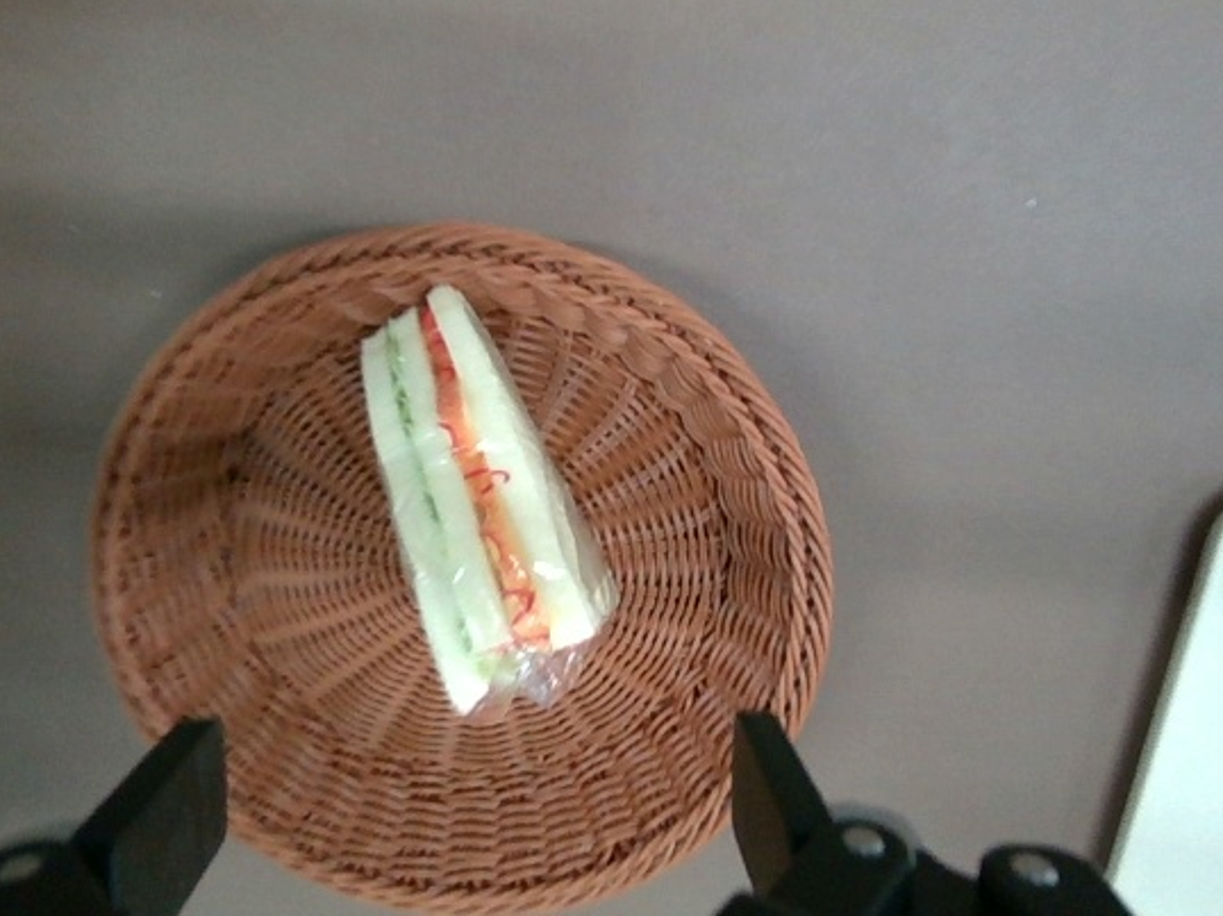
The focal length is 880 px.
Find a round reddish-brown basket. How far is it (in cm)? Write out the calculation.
Pixel: (214, 508)
Edges: (92, 570), (833, 570)
Apparent size = 833 − 92 = 741 px
Real size ≈ 28.8 cm
Distance from the camera = focal length × real size / apparent size = 880 × 28.8 / 741 = 34.2 cm
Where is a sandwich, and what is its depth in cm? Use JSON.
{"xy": [478, 498], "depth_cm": 29.1}
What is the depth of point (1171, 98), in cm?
35.4
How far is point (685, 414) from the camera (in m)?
0.365
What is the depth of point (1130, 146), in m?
0.358
